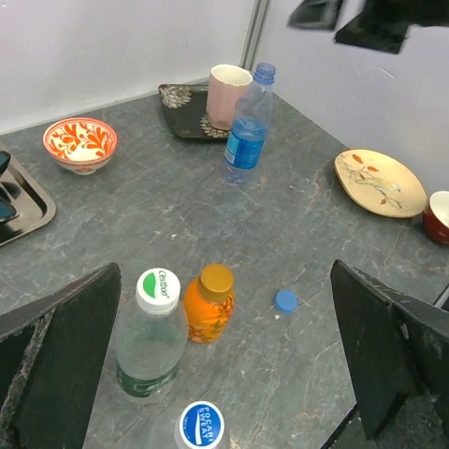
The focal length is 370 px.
<question>Would you say the orange bottle near column 209, row 301 is farther from the viewer than the white-and-green cap near column 159, row 285, or closer to the viewer?</question>
<answer>farther</answer>
<question>Which direction should the gripper move sideways to give the white-and-green cap near column 159, row 285 a wide berth?</question>
<answer>right</answer>
<question>Right or left — which way should the gripper go to back away from the orange bottle near column 209, row 301?</question>
<answer>right</answer>
